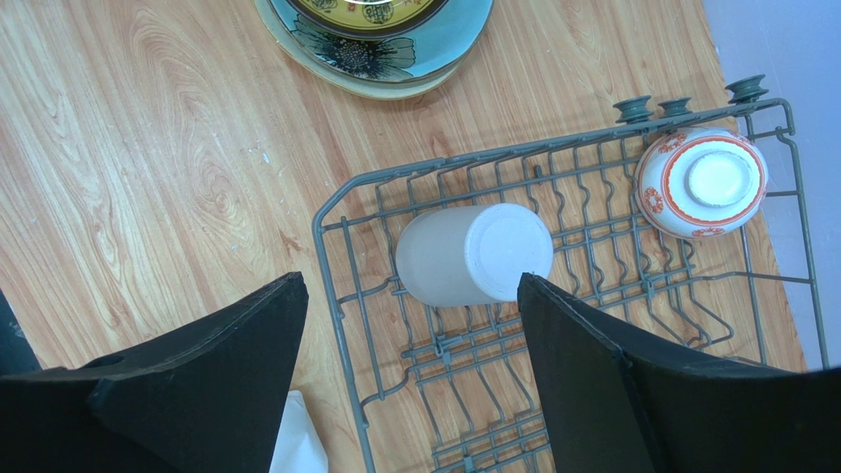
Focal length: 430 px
Sorting the image centre and the red-orange-and-white patterned bowl located at (703, 182) by x ascending, which comes first, the centre or the object? Format: JSON

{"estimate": "the centre"}

The red-orange-and-white patterned bowl located at (703, 182) never gets reached by a sideways scan starting at the image centre if the scan goes which way, left or right? Format: JSON

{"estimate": "left"}

